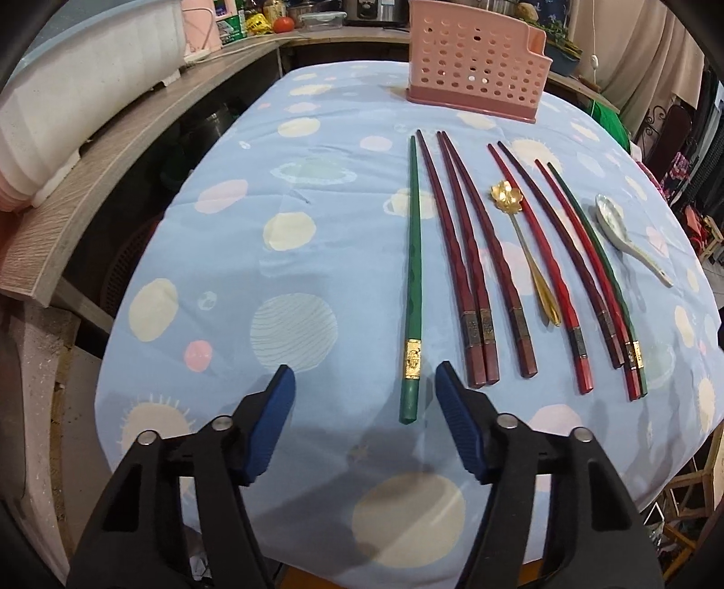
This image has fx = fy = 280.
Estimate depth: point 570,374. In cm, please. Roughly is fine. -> 12 centimetres
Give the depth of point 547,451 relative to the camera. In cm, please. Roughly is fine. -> 6 centimetres
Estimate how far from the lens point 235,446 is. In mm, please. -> 67 millimetres
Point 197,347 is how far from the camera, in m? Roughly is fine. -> 0.14 metres
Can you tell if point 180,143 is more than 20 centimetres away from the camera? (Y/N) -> Y
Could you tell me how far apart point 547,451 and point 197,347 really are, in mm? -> 168 millimetres
